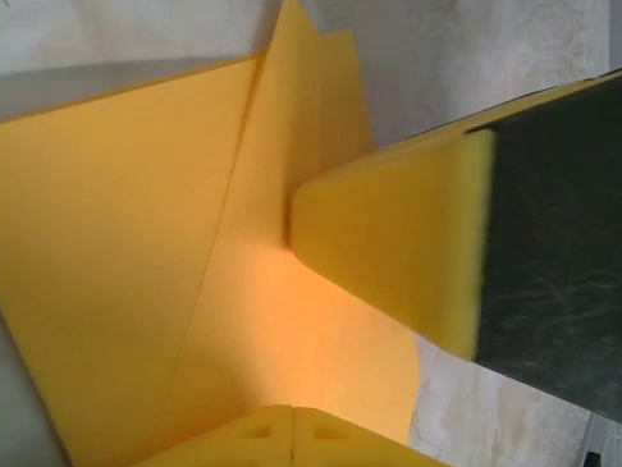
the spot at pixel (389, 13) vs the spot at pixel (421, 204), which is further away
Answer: Probably the spot at pixel (389, 13).
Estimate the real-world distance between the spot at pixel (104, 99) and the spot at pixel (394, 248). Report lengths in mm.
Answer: They're about 47 millimetres apart.
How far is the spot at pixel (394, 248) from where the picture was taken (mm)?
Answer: That's 78 millimetres.
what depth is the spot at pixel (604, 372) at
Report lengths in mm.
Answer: Estimated at 70 millimetres.
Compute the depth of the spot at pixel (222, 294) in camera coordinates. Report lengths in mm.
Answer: 89 millimetres from the camera.
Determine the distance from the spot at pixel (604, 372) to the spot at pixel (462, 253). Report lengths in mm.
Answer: 27 millimetres
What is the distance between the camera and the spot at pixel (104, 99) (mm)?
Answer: The spot at pixel (104, 99) sits about 70 millimetres away.
